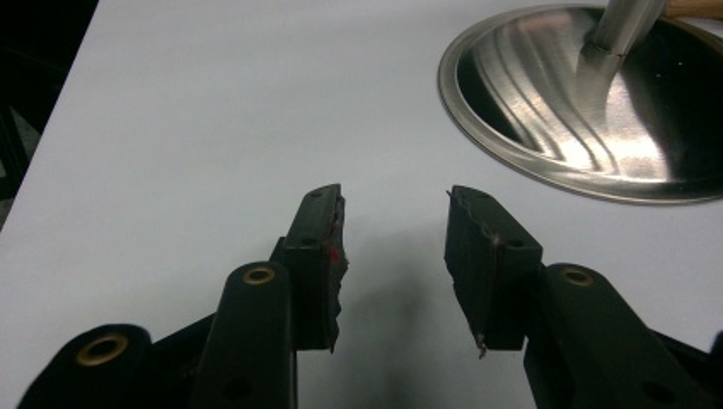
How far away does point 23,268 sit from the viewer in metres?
0.138

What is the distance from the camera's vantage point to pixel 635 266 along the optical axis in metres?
0.118

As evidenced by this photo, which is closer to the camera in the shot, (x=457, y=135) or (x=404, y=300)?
(x=404, y=300)

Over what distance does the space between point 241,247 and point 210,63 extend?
0.134 m

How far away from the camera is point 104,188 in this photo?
160 millimetres

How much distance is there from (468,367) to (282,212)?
0.085 meters

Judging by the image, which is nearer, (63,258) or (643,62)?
(63,258)

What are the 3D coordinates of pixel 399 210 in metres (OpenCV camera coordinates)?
(0.014, 0.002, 0.140)

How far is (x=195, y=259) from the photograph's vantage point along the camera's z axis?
0.134m

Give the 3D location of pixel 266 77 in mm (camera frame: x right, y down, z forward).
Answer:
(-52, -70, 201)

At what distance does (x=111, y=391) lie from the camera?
42 millimetres

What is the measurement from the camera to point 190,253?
13.6 centimetres

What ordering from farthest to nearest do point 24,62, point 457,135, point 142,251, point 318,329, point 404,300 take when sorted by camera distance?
point 24,62, point 457,135, point 142,251, point 404,300, point 318,329

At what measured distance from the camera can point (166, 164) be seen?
16.6cm

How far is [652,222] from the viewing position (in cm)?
12.7

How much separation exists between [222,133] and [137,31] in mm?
140

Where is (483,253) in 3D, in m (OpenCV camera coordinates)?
(0.023, 0.009, 0.069)

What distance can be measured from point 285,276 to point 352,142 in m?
0.111

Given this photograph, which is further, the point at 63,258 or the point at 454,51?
the point at 454,51

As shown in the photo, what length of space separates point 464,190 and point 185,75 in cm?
18.7

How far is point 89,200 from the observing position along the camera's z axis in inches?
6.15

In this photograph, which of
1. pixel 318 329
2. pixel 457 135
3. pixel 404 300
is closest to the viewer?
pixel 318 329
